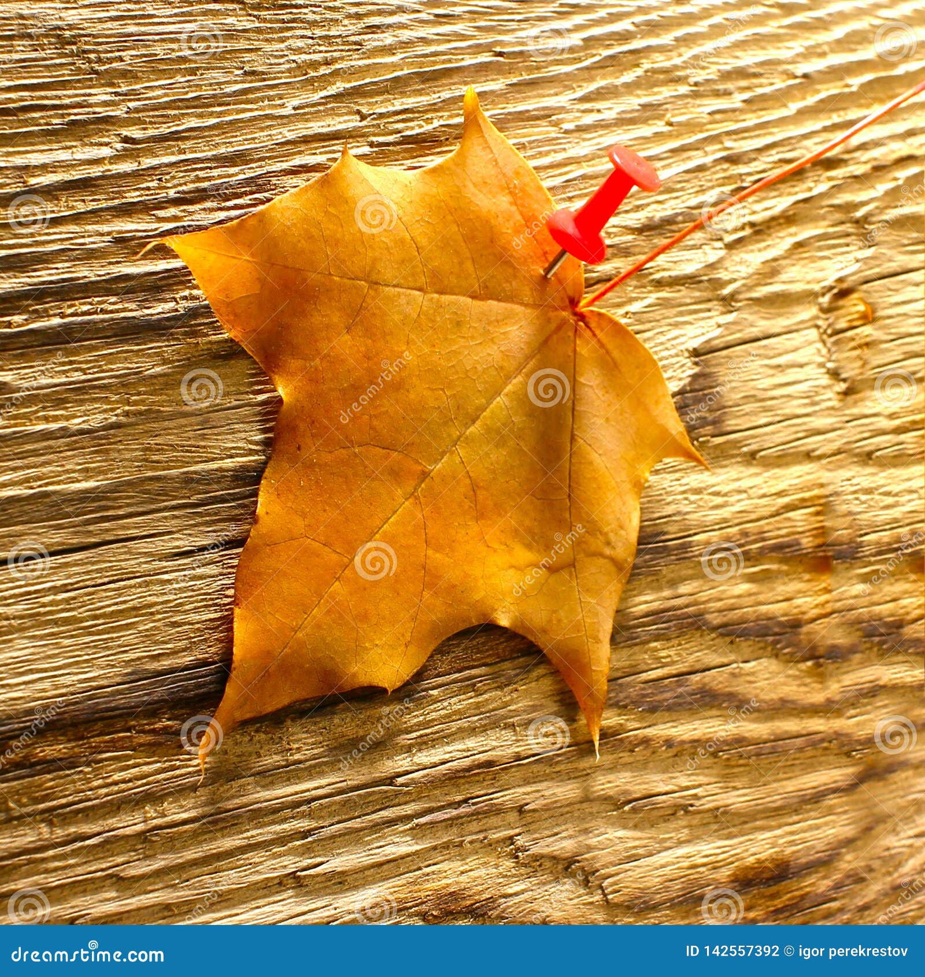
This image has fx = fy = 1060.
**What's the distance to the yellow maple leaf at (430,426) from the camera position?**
Around 0.146 metres

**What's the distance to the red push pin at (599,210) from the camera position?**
Around 0.138 metres

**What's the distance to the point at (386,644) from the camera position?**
Around 0.149 metres

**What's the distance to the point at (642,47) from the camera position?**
Around 0.165 metres

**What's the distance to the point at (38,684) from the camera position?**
Around 0.149 metres

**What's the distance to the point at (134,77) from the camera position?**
Around 0.152 metres

